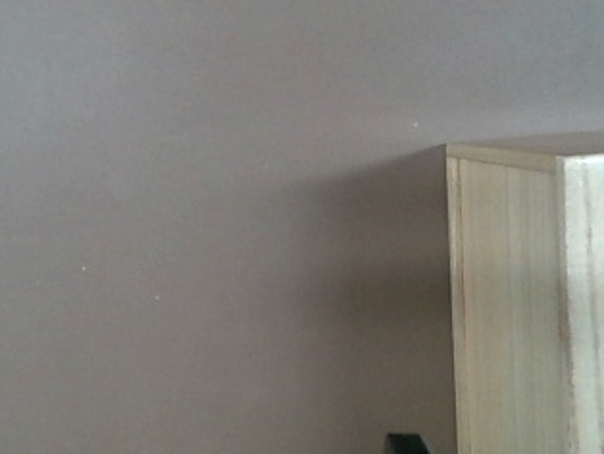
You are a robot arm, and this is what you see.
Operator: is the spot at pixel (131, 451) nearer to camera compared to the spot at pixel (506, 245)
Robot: Nope
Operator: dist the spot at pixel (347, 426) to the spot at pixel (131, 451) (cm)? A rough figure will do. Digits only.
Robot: 19
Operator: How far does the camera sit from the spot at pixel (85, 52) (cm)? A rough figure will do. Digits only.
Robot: 60
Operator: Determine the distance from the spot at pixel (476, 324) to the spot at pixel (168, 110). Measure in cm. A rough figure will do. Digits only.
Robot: 30
